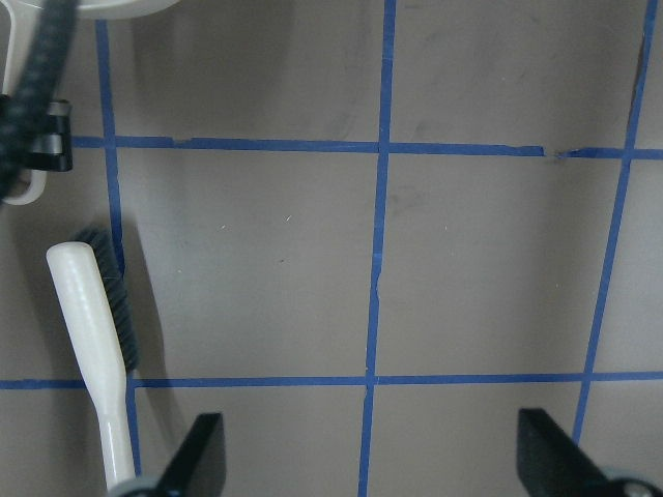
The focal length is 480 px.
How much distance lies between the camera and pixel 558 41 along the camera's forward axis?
428 mm

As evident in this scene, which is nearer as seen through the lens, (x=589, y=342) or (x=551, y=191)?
(x=551, y=191)

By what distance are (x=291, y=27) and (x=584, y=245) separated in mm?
350

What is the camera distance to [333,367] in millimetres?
493

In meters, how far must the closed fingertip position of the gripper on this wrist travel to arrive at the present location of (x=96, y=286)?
0.32

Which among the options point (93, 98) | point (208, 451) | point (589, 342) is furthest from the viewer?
point (589, 342)

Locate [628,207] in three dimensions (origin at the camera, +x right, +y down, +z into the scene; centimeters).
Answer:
(28.7, -3.7, 47.2)

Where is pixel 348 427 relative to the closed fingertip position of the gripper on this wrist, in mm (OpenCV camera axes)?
(1, 135, 353)

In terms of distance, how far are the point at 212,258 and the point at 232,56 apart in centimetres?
18.3

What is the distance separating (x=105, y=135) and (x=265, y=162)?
14.1 cm

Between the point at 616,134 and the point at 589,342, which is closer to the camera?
the point at 616,134

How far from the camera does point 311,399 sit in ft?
1.64

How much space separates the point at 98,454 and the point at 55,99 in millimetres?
356

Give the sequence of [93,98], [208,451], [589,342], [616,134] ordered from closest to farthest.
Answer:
1. [208,451]
2. [93,98]
3. [616,134]
4. [589,342]

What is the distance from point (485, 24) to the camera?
0.42m

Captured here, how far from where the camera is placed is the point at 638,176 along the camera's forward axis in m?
0.47

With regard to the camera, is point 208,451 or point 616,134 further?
point 616,134

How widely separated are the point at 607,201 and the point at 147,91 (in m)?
0.44

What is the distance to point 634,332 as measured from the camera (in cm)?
50.8

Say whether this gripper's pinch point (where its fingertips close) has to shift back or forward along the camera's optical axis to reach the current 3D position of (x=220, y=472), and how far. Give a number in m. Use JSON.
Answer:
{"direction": "back", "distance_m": 0.021}

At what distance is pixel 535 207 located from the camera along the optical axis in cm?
46.5

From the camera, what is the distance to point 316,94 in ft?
1.39

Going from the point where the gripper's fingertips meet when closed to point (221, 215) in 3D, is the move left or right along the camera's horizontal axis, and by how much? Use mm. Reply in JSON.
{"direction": "left", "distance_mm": 119}

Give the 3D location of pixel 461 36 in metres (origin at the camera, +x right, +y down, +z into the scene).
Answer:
(0.109, -0.184, 0.421)

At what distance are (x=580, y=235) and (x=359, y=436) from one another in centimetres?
30.9

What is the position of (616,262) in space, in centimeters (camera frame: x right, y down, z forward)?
(28.4, 1.7, 48.6)

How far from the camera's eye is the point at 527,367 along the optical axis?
1.671 feet
